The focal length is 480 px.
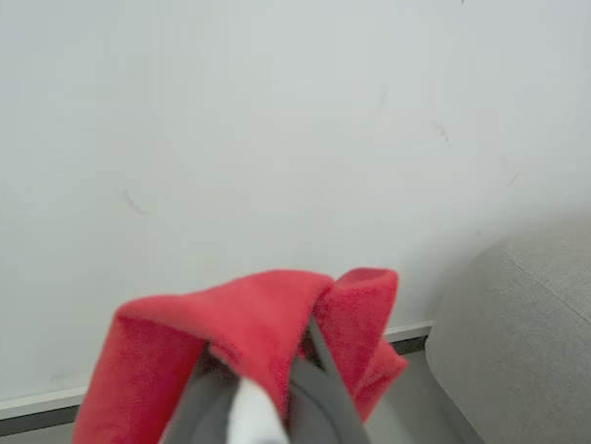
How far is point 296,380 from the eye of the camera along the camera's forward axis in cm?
7.8

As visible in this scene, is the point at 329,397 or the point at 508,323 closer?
the point at 329,397

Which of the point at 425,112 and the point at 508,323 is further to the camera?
the point at 425,112

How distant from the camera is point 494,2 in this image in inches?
24.62

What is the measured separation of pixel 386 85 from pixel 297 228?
22.0cm

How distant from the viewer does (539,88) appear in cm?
72.0

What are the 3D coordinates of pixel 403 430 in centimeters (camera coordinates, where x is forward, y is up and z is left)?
(76.2, -34.1, -17.6)

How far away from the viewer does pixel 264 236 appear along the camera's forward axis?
66.7 cm

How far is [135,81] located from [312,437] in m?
0.507

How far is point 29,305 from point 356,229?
47.0 cm

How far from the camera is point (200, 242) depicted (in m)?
0.632

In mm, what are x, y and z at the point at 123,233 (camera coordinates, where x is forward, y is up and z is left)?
(583, -14, 217)

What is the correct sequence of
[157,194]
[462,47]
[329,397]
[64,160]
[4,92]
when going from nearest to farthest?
[329,397] → [4,92] → [64,160] → [157,194] → [462,47]

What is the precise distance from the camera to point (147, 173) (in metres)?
0.559

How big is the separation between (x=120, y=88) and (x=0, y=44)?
11.9cm

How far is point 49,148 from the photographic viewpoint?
504 mm

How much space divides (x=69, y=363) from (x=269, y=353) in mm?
679

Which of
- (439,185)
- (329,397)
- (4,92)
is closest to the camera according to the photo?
(329,397)

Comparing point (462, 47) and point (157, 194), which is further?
point (462, 47)

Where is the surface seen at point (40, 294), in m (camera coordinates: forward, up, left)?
(0.578, -0.093, 0.330)

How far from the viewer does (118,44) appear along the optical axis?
485mm

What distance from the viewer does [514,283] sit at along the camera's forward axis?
611mm

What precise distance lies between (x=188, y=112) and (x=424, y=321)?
596 mm
